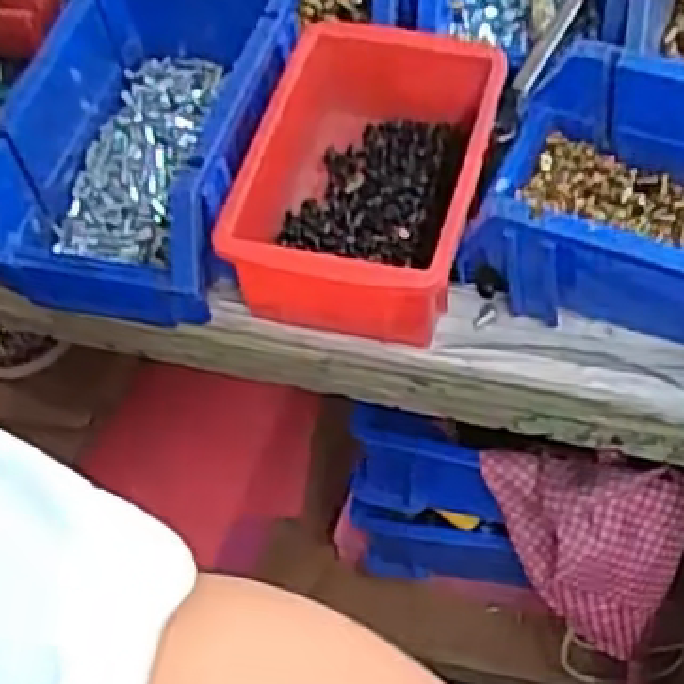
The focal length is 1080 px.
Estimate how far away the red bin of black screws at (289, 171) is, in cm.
48.6
